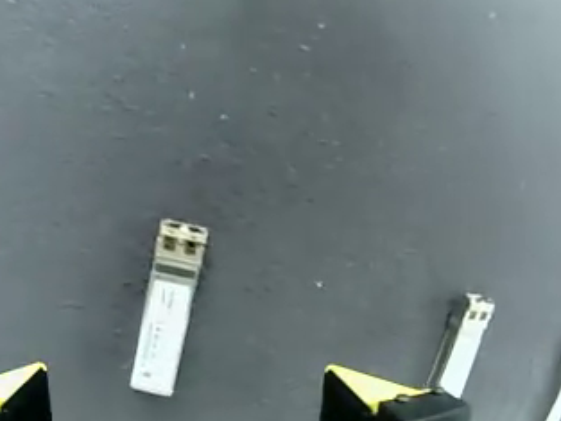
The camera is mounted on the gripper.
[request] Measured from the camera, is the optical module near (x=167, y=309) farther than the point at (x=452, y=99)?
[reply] no
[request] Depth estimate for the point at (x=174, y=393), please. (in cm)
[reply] In camera coordinates, the point at (x=174, y=393) has a depth of 11.1 cm.
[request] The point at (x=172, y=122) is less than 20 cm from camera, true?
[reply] yes
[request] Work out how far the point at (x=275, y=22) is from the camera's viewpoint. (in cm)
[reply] The point at (x=275, y=22) lies at roughly 11.8 cm from the camera.
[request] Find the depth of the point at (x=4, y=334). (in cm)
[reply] Seen from the camera, the point at (x=4, y=334) lies at a depth of 9.9 cm.
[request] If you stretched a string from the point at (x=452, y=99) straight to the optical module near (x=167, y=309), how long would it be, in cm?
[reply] From the point at (x=452, y=99) to the optical module near (x=167, y=309) it is 12.6 cm.
